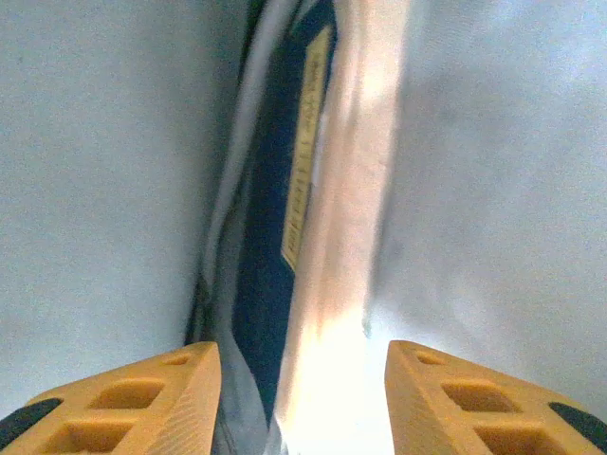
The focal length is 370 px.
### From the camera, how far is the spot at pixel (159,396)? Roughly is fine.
7 cm.

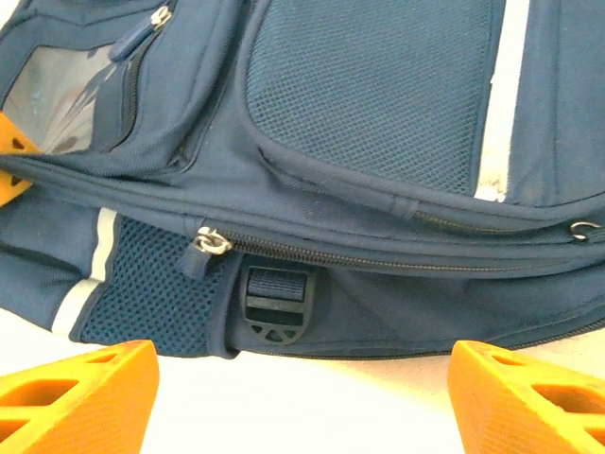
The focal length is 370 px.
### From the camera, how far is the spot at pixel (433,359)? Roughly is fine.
19 cm.

